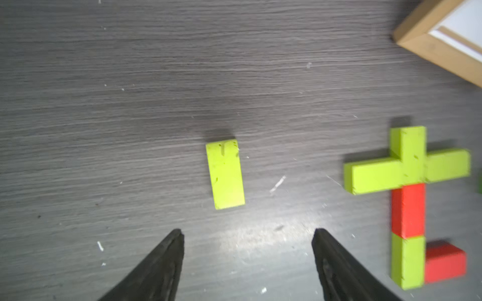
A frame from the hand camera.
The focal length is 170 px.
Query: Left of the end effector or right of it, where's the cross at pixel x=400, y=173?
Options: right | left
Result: right
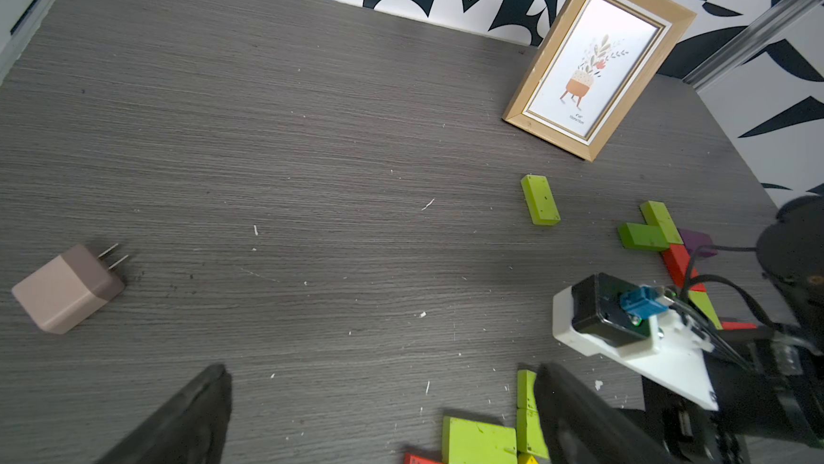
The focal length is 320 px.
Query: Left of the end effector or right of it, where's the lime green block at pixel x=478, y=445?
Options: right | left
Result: right
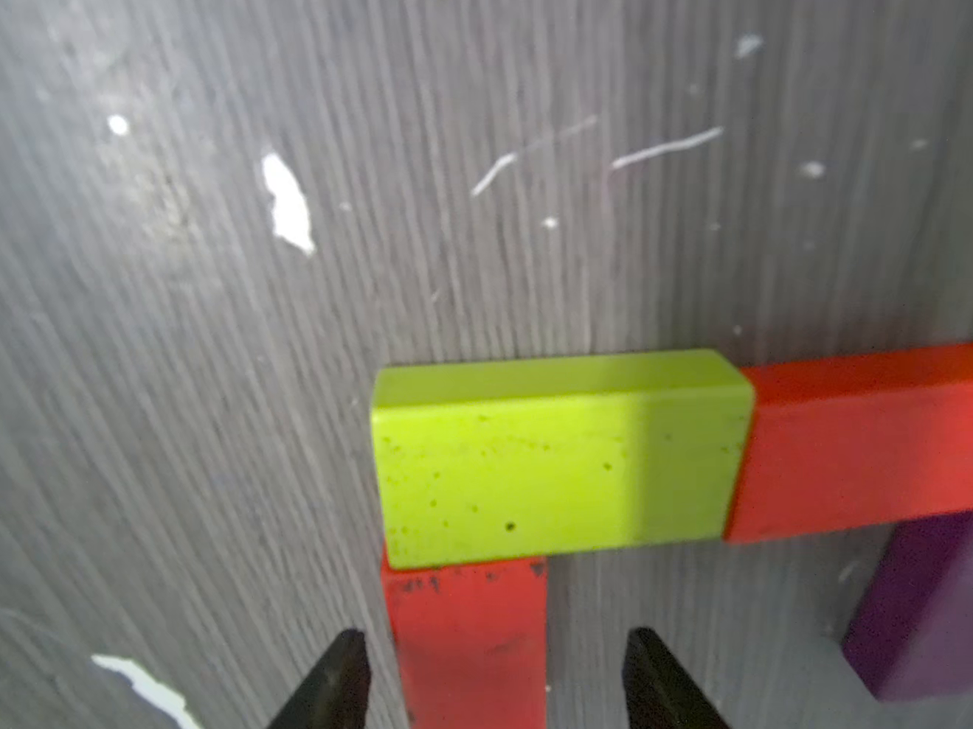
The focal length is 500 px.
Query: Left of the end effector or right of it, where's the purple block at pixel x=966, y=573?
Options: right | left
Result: right
